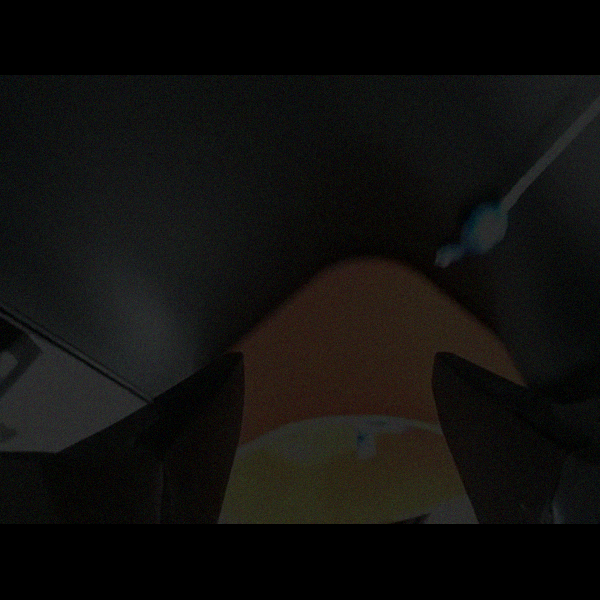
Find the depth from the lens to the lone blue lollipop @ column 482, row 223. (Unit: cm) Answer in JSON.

{"answer_cm": 21}

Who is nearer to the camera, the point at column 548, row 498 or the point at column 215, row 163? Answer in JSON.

{"answer": "point at column 548, row 498"}

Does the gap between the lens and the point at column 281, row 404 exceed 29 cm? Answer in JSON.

{"answer": false}

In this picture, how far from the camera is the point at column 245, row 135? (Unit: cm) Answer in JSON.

{"answer_cm": 20}

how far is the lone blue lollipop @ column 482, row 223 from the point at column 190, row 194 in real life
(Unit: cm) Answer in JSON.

{"answer_cm": 16}

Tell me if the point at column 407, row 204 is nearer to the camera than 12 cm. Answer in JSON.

{"answer": false}

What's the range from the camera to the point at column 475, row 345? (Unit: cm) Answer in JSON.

{"answer_cm": 23}

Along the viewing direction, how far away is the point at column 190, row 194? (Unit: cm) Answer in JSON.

{"answer_cm": 23}

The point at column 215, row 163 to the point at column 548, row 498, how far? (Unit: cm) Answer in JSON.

{"answer_cm": 20}

